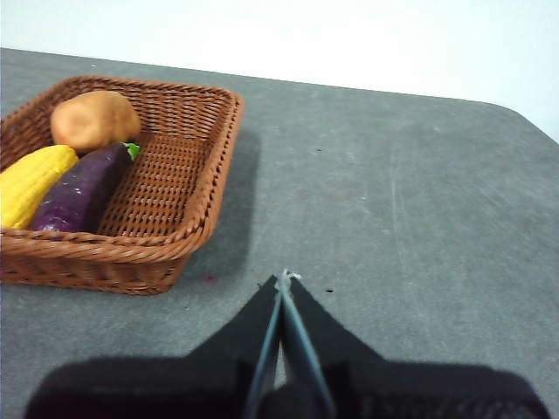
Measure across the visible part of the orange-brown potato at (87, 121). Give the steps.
Real size ≈ 8.0 cm
Edge pixels: (51, 132), (133, 109)
Apparent size = √((133 - 51)² + (132 - 109)²) = 85 px
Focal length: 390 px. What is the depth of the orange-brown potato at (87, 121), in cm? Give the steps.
Distance from the camera = focal length · real size / apparent size = 390 · 8.0 / 85 = 36.7 cm
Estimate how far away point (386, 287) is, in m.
0.308
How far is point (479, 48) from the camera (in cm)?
68.2
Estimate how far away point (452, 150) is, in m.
0.542
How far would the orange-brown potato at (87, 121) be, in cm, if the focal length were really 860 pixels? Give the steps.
Distance from the camera = focal length · real size / apparent size = 860 · 8.0 / 85 = 80.9 cm
